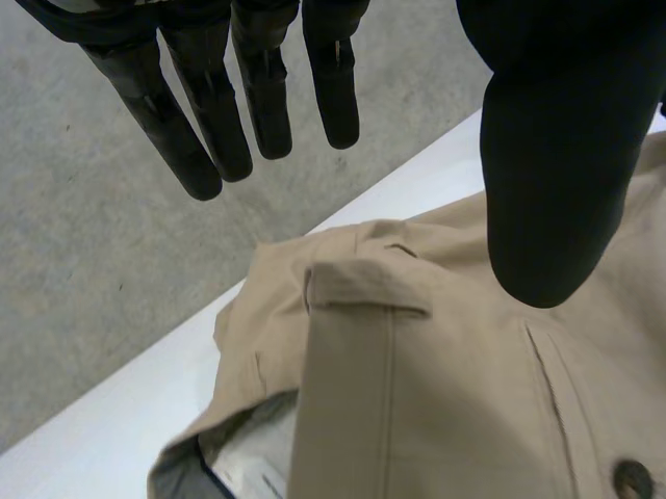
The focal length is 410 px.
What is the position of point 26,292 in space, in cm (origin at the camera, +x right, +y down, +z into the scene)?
(-40.8, 5.3, 53.7)

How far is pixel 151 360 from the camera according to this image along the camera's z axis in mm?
581

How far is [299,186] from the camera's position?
719 millimetres

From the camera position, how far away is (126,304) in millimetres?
600

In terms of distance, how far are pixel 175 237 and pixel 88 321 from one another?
168 millimetres

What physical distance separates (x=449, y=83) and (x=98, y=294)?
77.2 cm

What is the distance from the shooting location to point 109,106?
0.56m

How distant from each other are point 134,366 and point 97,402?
0.213 ft

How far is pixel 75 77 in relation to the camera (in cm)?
53.8

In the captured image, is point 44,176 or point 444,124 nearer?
point 44,176

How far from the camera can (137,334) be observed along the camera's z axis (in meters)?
0.61

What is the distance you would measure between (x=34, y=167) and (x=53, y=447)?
1.156 ft

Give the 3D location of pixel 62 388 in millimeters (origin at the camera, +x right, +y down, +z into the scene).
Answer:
(-381, 191, 569)

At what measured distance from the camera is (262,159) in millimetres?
680

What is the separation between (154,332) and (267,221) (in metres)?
0.25

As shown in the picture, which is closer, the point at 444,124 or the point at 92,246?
the point at 92,246

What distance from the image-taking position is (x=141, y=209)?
0.60 meters

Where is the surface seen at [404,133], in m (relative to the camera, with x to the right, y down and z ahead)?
(0.141, -0.240, 0.820)

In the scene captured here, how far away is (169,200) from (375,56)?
0.46 m

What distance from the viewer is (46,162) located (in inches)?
20.99
